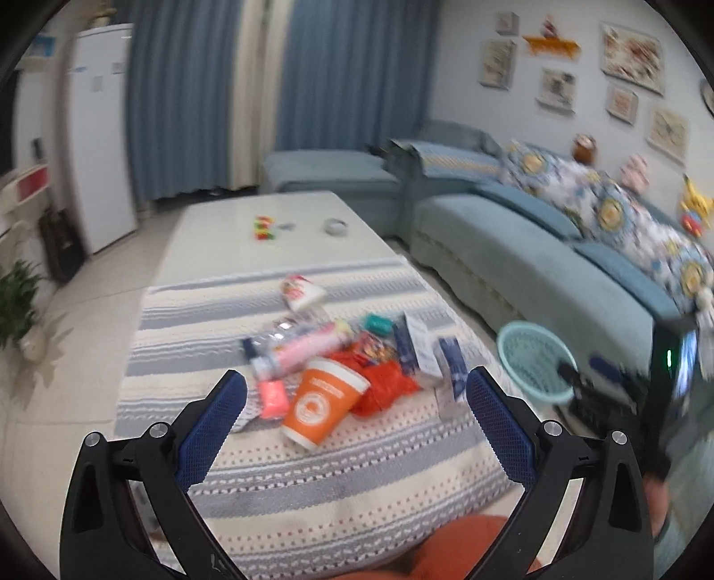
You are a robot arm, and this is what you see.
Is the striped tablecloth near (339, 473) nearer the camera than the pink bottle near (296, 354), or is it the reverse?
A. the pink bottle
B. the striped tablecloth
B

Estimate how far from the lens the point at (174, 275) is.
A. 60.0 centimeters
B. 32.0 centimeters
A

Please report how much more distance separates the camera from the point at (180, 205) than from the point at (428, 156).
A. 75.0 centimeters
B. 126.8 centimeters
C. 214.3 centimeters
A

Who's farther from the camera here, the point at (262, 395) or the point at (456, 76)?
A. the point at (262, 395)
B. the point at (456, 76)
B

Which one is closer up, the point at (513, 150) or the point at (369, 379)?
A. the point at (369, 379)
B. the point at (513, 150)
A

